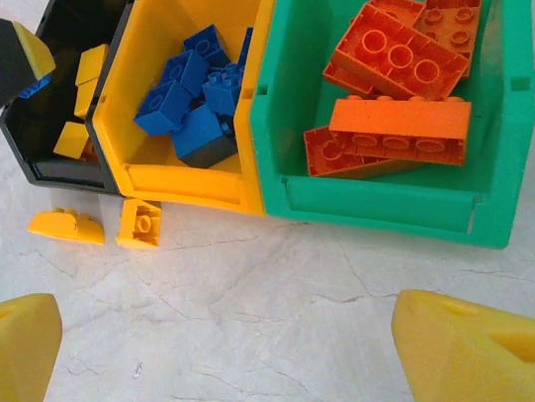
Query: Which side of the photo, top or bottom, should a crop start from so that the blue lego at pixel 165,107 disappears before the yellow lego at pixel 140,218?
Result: Top
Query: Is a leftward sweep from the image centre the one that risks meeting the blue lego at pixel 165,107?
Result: Yes
